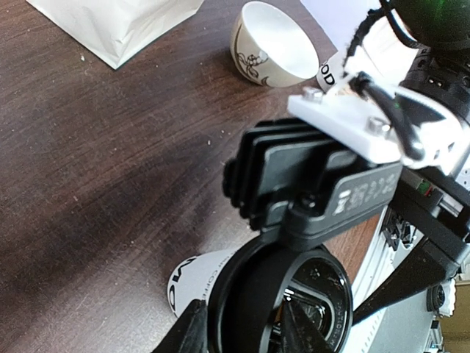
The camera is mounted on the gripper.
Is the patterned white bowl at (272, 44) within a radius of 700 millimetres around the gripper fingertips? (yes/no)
Yes.
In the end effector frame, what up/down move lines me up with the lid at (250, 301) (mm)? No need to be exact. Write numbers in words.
Six millimetres up.
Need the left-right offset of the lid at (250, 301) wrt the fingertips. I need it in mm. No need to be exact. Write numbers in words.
Two millimetres to the right.
